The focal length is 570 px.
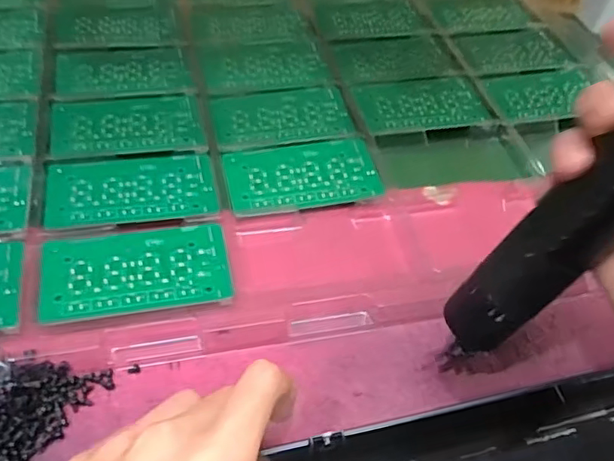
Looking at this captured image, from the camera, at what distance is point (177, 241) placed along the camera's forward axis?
0.355m

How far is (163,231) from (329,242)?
10.6 centimetres

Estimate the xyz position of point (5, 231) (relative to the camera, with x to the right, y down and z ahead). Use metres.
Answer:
(-0.181, 0.002, 0.347)

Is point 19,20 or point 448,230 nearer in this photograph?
point 448,230

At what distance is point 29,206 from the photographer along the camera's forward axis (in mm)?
362

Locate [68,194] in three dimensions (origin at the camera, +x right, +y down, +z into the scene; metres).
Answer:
(-0.154, -0.022, 0.373)

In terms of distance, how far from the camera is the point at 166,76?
0.475 meters

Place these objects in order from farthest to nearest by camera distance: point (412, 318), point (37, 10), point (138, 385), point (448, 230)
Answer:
point (37, 10) > point (448, 230) > point (412, 318) > point (138, 385)

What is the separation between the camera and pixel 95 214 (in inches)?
14.34

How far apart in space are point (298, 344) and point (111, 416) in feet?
0.350

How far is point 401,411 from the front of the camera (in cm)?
30.9

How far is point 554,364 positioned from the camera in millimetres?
336

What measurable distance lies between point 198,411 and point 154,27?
0.398 metres

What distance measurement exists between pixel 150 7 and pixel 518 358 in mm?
437

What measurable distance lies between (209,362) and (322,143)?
190 mm

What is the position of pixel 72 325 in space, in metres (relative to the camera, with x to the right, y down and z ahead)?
(-0.129, 0.053, 0.314)

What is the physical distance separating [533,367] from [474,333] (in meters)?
0.089

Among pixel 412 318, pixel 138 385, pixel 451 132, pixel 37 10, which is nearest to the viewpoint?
pixel 138 385

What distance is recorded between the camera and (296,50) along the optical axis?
0.511 m

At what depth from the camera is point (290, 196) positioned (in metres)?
0.396

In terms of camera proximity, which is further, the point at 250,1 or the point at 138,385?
the point at 250,1

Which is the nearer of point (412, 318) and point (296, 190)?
point (412, 318)

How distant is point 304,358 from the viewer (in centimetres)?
32.0
